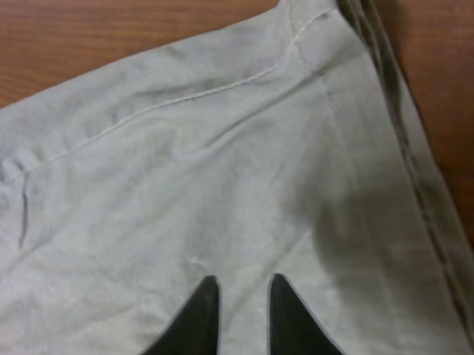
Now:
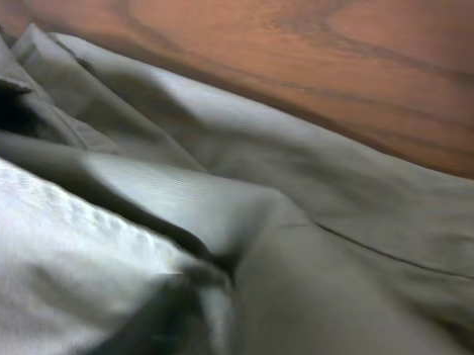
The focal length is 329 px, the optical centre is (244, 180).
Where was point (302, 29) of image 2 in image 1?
out of view
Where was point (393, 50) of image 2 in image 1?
out of view
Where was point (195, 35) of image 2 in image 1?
out of view
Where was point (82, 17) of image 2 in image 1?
out of view
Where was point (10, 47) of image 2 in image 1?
out of view
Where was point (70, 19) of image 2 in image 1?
out of view
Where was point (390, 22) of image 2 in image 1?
out of view
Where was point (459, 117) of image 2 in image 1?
out of view
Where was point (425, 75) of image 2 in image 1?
out of view
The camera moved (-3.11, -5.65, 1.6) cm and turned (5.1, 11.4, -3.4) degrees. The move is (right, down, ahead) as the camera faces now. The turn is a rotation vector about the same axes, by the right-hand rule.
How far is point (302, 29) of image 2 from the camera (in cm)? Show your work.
In image 1: out of view, so can't triangulate
Estimated depth ≈ 15.1 cm
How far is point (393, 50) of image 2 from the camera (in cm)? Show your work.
In image 1: out of view, so can't triangulate
Estimated depth ≈ 14.0 cm
